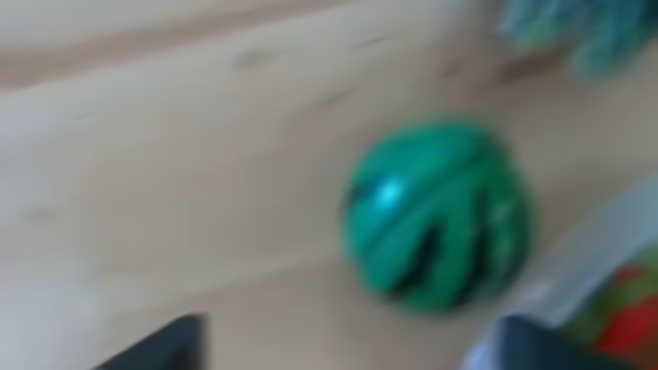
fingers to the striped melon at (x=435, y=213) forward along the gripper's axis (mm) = 86
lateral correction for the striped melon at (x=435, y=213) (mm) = right by 29
